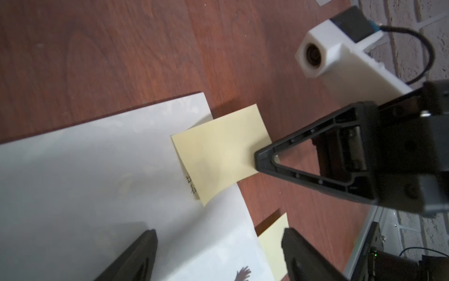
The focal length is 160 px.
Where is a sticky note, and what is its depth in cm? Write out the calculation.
Position in the image: (218, 151)
Endpoints: (213, 120), (238, 181)
Span in pixels = sqrt((238 - 213)^2 + (181 - 120)^2) = 66 px
Real span: about 5.5 cm
Depth = focal length * real span / span in pixels = 160 * 5.5 / 66 = 13.3 cm
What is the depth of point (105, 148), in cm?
8.7
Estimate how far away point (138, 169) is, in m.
0.096
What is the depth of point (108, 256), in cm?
8.4
